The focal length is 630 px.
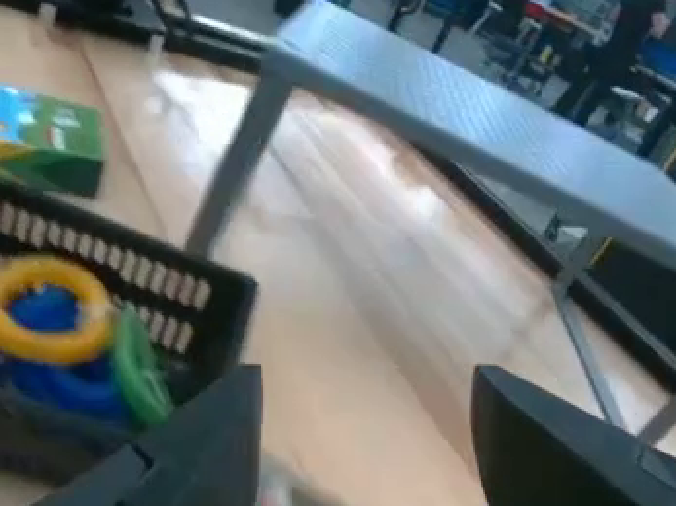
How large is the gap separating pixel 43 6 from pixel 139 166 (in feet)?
0.83

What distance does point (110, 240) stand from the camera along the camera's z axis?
0.904 feet

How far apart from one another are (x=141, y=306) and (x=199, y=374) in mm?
42

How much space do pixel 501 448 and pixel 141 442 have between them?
5.1 centimetres

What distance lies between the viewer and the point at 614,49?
373.3 cm

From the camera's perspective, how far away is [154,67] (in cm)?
62.2

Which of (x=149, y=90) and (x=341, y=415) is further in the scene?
(x=149, y=90)

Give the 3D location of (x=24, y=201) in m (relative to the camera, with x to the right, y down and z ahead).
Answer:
(-0.135, -0.022, 0.268)

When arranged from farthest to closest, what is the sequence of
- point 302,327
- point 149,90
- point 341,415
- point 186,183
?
point 149,90
point 186,183
point 302,327
point 341,415

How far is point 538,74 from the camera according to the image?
456.3 cm

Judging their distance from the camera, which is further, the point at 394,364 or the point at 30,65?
the point at 30,65

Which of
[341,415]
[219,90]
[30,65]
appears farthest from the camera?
[219,90]

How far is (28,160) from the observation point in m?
0.35

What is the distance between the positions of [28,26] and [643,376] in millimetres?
615

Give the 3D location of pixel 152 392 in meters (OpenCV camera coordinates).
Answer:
(-0.073, 0.055, 0.243)

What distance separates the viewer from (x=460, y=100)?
403 mm

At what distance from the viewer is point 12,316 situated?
226mm

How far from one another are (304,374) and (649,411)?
0.956ft

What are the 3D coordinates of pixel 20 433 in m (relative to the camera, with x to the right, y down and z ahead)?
(-0.101, 0.057, 0.195)

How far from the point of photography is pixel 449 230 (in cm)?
60.8

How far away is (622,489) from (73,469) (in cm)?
19.3

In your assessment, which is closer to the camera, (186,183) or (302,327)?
(302,327)

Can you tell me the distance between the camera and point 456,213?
0.66 meters
